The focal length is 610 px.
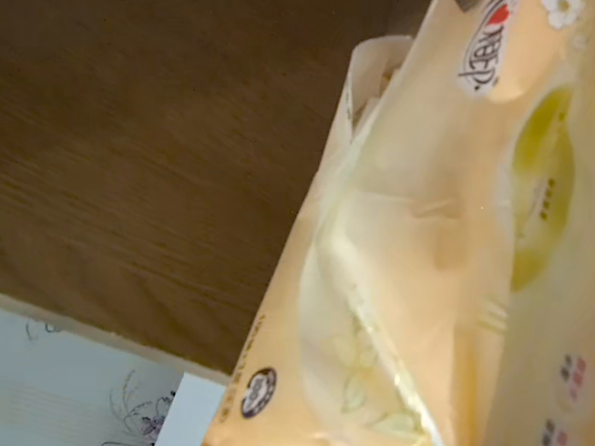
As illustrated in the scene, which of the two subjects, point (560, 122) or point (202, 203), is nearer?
point (560, 122)

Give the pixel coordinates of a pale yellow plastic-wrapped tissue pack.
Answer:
[473, 216]

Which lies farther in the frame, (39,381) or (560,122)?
(39,381)

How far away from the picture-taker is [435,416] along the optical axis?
3.43 inches

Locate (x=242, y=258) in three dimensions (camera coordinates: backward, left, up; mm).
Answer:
(-232, 17, -11)

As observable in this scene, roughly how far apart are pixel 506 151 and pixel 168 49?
0.162 meters

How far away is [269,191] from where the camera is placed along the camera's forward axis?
9.69 inches

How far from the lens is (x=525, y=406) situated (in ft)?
0.300

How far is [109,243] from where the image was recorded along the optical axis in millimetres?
207

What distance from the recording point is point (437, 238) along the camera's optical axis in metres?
0.101

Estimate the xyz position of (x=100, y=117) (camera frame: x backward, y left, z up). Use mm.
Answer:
(-214, 60, 33)

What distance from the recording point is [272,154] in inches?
9.86

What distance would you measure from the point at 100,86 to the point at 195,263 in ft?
0.203

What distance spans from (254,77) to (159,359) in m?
0.104

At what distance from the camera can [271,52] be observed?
0.857 feet

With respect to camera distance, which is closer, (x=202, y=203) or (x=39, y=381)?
(x=202, y=203)

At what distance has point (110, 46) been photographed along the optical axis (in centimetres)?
22.2

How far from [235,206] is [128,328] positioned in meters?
0.054
